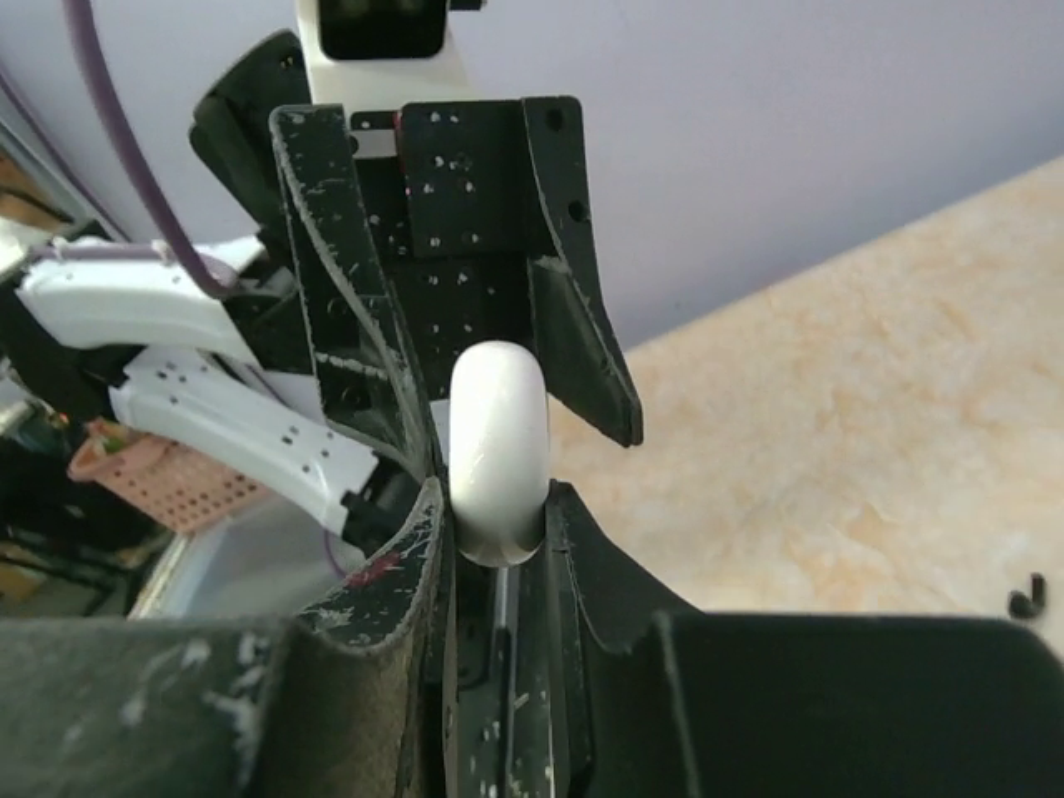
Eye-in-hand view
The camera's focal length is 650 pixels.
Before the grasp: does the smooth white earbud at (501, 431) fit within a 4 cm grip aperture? yep
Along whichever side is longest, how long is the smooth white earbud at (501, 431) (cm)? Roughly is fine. roughly 5 cm
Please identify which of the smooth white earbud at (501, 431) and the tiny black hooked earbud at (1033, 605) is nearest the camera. the smooth white earbud
